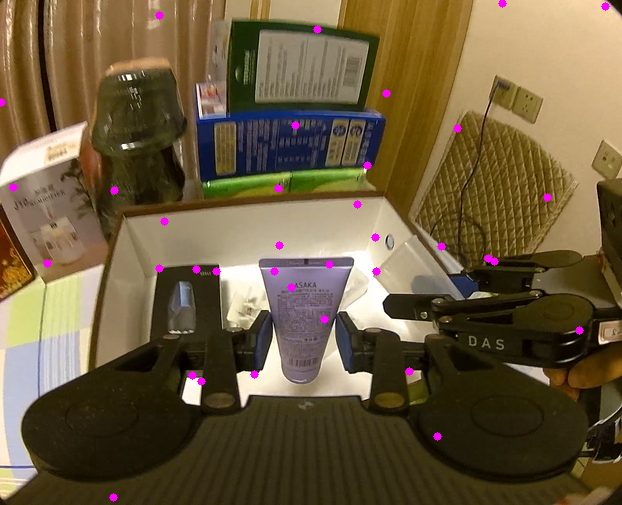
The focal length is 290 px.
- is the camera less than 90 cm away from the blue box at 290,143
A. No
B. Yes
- B
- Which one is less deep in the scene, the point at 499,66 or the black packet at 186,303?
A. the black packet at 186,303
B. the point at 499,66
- A
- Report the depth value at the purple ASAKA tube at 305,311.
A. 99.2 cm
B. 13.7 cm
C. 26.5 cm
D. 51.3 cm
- B
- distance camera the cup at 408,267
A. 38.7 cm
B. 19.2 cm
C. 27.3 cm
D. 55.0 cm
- B
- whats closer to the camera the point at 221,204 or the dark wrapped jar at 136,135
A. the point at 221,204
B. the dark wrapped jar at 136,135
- B
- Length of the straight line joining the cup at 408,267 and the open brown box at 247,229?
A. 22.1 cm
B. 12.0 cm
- A
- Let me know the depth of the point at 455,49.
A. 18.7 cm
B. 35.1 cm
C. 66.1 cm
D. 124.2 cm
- C
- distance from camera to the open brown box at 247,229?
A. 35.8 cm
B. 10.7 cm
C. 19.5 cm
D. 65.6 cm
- A
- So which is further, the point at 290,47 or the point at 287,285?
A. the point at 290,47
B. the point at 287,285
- A
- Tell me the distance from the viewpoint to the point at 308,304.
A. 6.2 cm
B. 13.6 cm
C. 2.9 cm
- B
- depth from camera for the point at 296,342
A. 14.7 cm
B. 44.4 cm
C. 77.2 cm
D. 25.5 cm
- A
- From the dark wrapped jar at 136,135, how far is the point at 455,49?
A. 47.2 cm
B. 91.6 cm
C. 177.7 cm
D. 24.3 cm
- B
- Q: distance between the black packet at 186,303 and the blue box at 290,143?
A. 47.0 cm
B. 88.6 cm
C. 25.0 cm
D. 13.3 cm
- C
